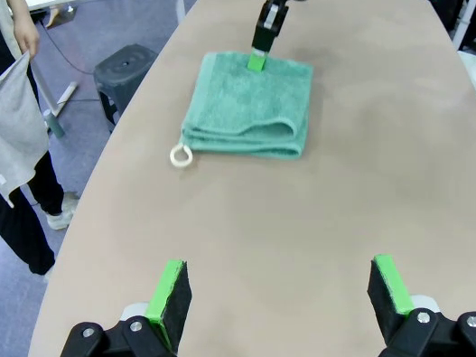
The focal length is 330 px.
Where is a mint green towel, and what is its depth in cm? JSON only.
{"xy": [247, 111], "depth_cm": 42.3}
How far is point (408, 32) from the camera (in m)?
0.630
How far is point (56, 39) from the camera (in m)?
2.149
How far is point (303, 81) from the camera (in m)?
0.461
